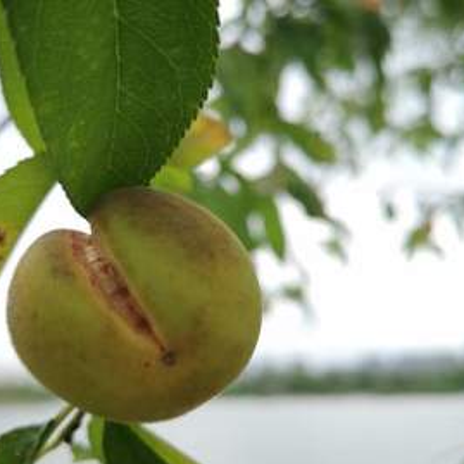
Prompt: Calculate the distance from the unripe peach at (137,307) to the spot at pixel (183,354).
1. 0.045 m
2. 0.087 m
3. 0.023 m
4. 0.012 m
Response: 4.

Prompt: Find the distance between the spot at pixel (128,112) and the spot at pixel (109,145).
Response: 0.006 m

Prompt: Range to the spot at pixel (109,145)?
1. 0.221 m
2. 0.121 m
Response: 1.

Prompt: how about the unripe peach at (137,307), is it farther than 0.11 m from the camera
1. Yes
2. No
Response: 1.

Prompt: Find the distance between the spot at pixel (183,354) and the camera.
1. 0.411 m
2. 0.740 m
3. 1.332 m
4. 0.228 m
Response: 4.

